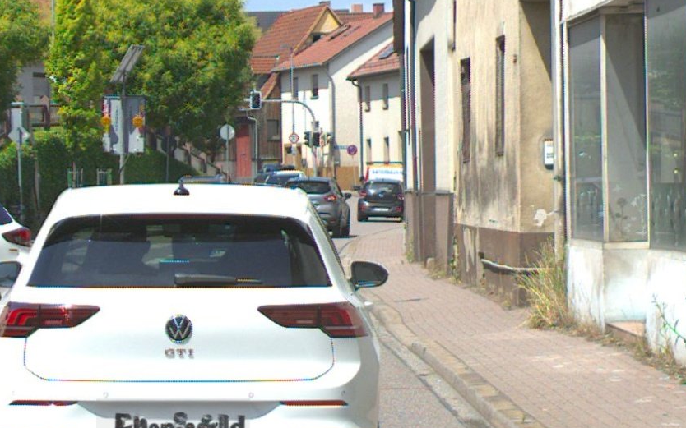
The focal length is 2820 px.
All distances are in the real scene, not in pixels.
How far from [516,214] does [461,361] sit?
9.25 metres

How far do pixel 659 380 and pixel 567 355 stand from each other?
2.75 meters

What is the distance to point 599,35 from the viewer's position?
23620mm

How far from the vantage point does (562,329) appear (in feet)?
78.2

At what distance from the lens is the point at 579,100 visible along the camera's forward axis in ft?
79.5

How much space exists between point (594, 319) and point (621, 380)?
17.2ft

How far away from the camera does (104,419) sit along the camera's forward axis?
11379mm

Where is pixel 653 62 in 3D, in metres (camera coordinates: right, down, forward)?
(2.62, -1.28, 23.88)

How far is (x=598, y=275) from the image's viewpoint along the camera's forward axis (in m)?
23.6

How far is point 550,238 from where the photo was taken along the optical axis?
27.8m

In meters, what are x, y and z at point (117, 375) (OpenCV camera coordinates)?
(-0.92, 0.65, 11.42)

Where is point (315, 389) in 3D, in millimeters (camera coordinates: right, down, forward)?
(-111, 711, 11455)

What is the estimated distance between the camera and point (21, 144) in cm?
7257

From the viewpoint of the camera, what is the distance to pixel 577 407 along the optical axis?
16.6m

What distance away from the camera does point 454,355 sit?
22.0 meters
